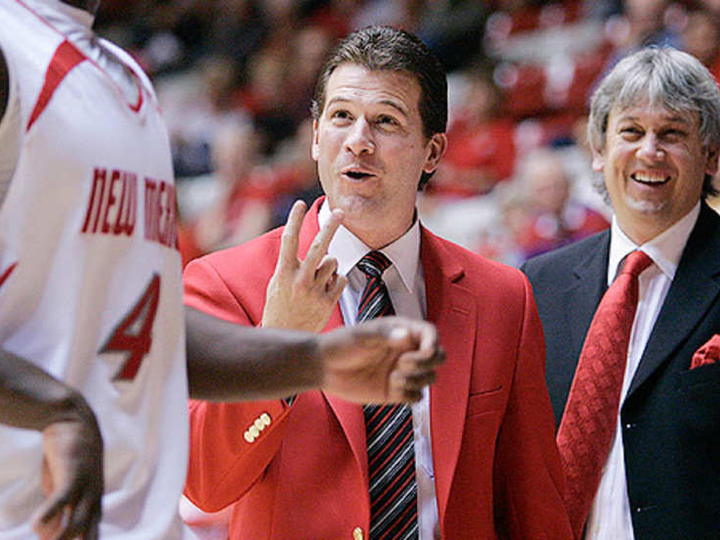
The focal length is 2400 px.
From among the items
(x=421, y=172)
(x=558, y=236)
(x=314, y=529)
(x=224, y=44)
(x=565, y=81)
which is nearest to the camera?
(x=314, y=529)

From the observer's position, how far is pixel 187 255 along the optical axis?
17.9 m

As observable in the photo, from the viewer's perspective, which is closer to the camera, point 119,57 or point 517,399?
point 119,57

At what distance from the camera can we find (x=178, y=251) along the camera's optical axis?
3.22 m

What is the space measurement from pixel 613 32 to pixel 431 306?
12720mm

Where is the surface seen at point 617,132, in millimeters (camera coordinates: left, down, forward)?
(-762, -408, 7100)

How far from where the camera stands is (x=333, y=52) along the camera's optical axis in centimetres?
623

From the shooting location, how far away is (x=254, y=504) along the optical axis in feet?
17.3

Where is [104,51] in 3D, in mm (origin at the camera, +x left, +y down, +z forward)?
(330, -283, 3095)

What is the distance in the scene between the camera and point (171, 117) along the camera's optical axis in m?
23.8

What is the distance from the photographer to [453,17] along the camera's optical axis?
68.1 feet

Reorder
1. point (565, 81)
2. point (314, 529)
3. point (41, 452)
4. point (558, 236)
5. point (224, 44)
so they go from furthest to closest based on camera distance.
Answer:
point (224, 44), point (565, 81), point (558, 236), point (314, 529), point (41, 452)

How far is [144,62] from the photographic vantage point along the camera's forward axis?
2528 centimetres

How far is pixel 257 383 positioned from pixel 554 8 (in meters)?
17.2

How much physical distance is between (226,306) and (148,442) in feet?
8.02

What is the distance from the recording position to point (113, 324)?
2906mm

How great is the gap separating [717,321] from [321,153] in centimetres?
128

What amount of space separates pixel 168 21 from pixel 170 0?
876mm

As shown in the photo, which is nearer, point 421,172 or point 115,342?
point 115,342

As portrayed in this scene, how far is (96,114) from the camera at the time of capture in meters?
2.89

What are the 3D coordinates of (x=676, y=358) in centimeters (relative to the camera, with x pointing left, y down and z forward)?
(-85, 24, 646)

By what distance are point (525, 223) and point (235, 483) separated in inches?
393

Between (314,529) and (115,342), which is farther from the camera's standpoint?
(314,529)
